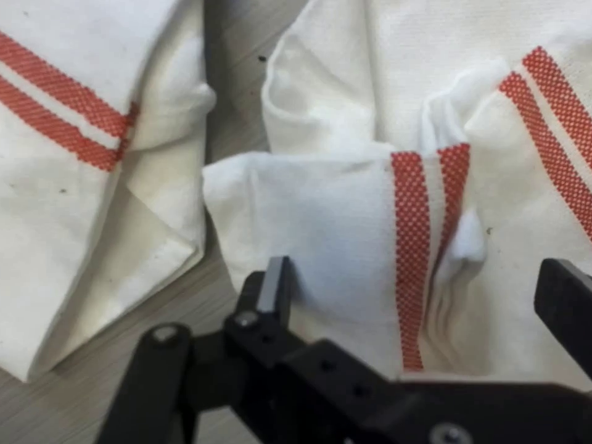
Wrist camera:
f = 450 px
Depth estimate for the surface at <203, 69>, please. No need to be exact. 7 inches.
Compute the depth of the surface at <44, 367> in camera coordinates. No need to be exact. 9 inches.
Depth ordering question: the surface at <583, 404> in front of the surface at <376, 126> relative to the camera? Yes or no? Yes.
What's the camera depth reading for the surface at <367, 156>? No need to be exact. 6 inches.
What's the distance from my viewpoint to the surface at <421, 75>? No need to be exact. 7 inches.
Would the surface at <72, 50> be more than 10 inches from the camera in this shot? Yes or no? No.
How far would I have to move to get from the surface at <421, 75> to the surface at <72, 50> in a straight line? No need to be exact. 5 inches.
